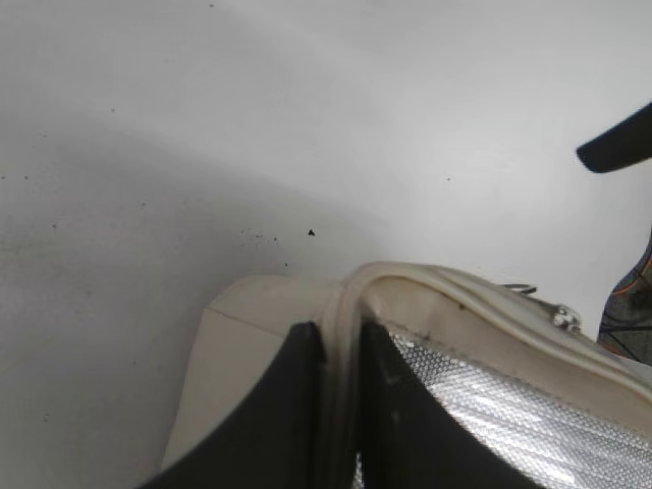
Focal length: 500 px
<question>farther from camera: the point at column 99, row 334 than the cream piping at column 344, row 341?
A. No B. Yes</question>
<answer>B</answer>
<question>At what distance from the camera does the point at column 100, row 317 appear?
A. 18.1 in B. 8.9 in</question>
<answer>B</answer>
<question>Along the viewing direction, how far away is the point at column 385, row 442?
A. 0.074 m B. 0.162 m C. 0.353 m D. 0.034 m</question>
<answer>A</answer>
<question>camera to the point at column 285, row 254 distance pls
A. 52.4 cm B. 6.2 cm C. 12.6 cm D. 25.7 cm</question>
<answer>D</answer>
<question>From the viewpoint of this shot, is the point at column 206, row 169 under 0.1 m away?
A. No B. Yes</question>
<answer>A</answer>
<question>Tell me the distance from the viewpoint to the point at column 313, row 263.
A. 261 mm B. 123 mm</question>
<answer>A</answer>
